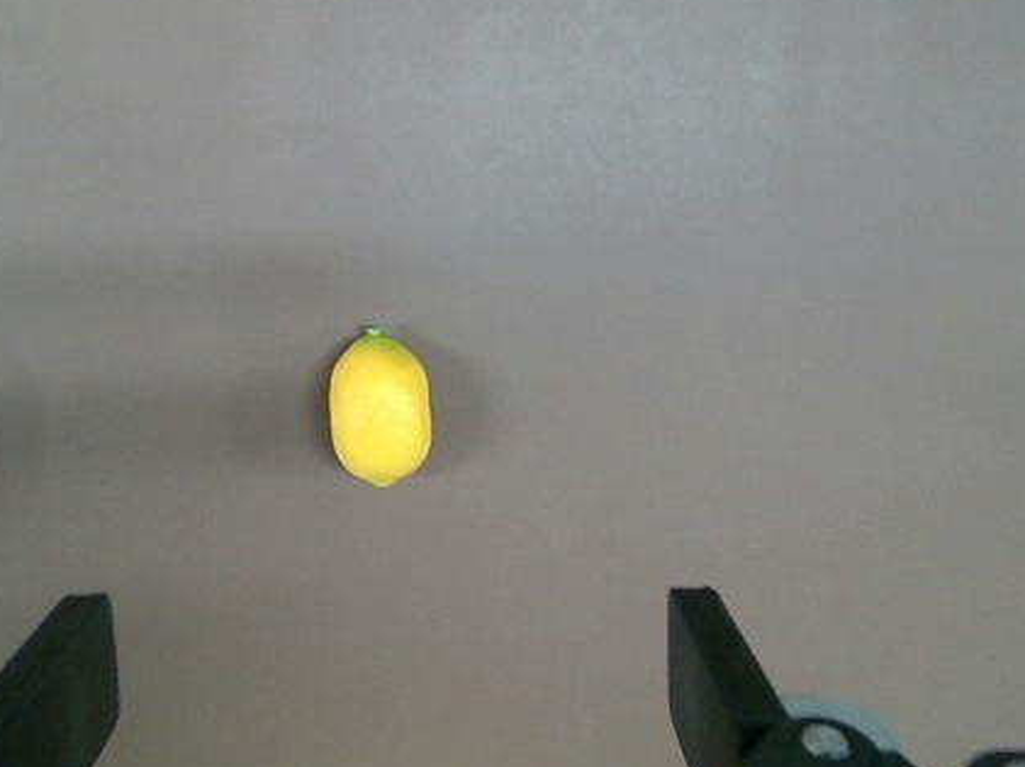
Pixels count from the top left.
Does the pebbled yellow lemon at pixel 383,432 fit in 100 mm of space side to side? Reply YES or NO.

YES

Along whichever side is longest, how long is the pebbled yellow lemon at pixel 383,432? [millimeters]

I'd put the pebbled yellow lemon at pixel 383,432 at 90 mm.

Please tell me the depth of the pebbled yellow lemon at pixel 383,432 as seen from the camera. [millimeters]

Maybe 533 mm.

